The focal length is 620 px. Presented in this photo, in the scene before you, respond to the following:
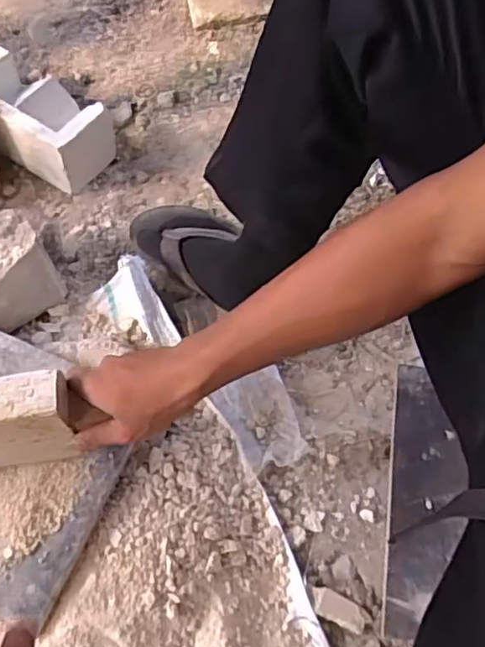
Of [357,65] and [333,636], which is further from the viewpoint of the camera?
[333,636]

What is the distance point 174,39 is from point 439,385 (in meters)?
0.71

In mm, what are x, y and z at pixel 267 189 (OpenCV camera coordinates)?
(22, -123, 556)

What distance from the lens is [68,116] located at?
32.59 inches

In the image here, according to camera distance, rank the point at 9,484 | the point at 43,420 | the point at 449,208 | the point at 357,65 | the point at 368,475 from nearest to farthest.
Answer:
the point at 449,208 < the point at 357,65 < the point at 43,420 < the point at 9,484 < the point at 368,475

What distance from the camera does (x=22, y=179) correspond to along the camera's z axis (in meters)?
0.87

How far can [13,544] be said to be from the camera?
59.8 centimetres

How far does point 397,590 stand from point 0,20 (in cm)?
98.9

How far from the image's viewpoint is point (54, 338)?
75.8 cm

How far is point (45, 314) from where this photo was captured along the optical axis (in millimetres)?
766

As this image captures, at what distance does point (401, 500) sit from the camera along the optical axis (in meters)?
0.57

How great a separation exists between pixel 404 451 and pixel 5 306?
47.8 centimetres

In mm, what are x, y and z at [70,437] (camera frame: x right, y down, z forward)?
(-159, 105, 574)

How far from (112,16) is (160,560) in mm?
861

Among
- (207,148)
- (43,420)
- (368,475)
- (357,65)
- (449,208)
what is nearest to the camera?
(449,208)

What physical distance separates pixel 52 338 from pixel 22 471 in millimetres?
187

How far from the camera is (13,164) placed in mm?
883

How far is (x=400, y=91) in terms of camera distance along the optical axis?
42.1 centimetres

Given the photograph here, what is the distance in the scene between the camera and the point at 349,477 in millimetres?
712

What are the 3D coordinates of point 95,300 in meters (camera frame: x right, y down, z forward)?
(-0.188, -0.029, 0.779)

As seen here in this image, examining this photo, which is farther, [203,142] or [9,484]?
[203,142]

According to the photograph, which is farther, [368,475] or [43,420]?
[368,475]

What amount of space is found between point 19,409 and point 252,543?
0.930ft
